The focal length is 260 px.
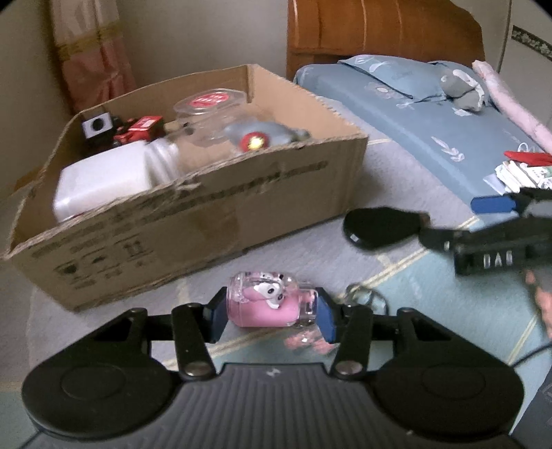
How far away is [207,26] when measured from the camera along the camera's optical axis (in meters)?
0.815

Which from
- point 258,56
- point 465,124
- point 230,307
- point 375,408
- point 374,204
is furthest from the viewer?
point 258,56

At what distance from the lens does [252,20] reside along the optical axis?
2.818 feet

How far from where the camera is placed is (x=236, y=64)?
3.285 feet

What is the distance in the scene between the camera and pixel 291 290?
0.137 m

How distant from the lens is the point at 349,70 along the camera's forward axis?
2.901ft

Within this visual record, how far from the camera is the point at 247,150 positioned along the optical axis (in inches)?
6.07

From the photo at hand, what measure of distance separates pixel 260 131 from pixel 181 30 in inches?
42.20

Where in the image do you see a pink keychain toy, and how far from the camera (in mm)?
[269,304], 132 mm

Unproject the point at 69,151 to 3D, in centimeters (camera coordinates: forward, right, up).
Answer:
(20.4, -22.2, 8.7)

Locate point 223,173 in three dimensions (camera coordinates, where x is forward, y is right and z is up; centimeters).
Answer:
(12.8, -2.6, 3.0)

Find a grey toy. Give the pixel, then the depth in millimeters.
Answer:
[262, 138], 151 millimeters

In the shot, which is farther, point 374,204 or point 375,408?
point 374,204

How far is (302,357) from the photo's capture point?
139 mm

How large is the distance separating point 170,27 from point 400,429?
1.226 metres

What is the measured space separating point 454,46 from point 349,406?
6.479 feet

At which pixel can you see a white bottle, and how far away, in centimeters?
(114,178), 16.1 centimeters

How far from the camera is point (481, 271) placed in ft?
0.378

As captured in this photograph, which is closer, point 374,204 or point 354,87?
point 374,204

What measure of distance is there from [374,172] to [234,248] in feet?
0.570

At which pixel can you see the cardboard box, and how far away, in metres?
(193, 221), 0.142 metres
